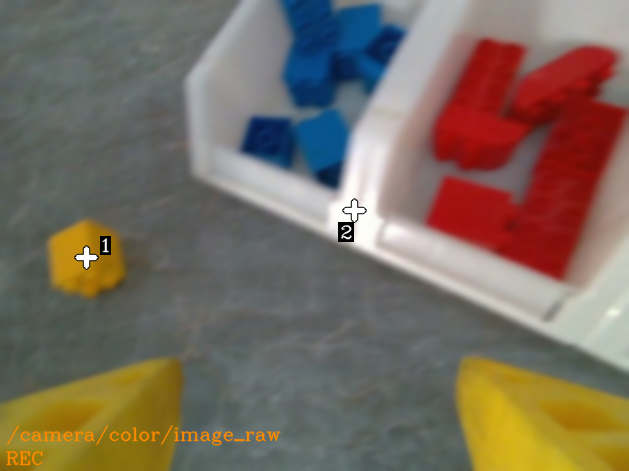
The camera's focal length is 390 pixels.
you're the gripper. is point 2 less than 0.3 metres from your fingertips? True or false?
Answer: True
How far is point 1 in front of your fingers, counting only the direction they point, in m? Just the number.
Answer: 0.154
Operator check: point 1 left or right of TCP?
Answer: left
